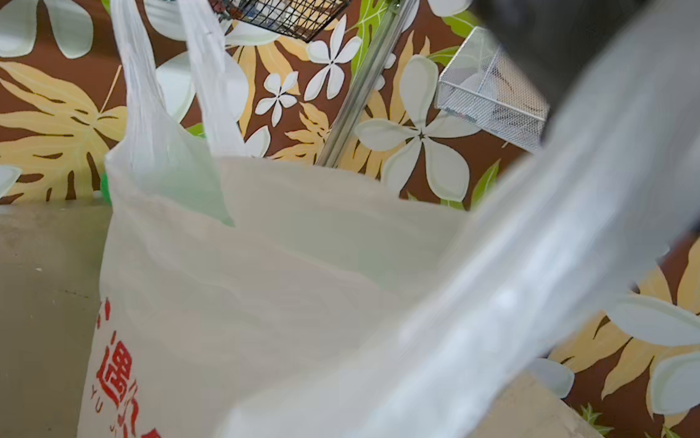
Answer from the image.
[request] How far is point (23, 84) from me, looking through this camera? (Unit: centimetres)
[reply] The camera is 39.6 centimetres from point (23, 84).
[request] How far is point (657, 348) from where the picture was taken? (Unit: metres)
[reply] The camera is 0.690 metres from point (657, 348).
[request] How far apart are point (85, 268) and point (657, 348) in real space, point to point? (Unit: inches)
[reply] That's roughly 30.4 inches.
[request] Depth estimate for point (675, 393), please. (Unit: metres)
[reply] Close to 0.686 metres.
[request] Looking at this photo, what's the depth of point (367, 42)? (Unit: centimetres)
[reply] Roughly 84.5 centimetres from the viewpoint.
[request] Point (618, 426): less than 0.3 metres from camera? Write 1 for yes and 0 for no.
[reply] 0
